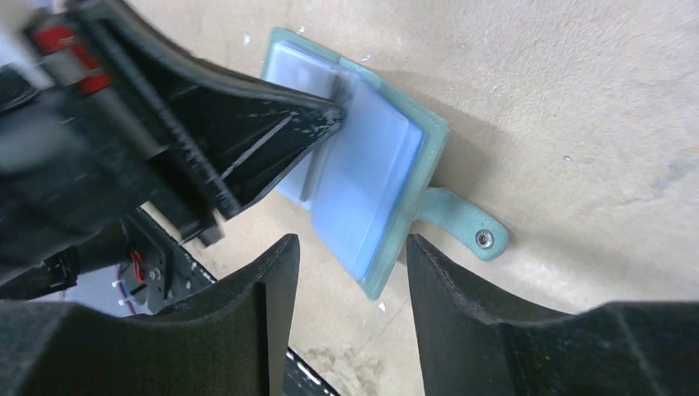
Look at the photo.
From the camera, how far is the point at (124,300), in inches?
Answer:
19.4 in
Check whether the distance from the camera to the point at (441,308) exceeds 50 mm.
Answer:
yes
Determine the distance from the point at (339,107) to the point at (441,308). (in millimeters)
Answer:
139 mm
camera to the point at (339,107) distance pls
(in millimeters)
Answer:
197 mm
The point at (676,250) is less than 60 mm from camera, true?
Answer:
no
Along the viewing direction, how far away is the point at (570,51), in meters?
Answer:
0.145 m
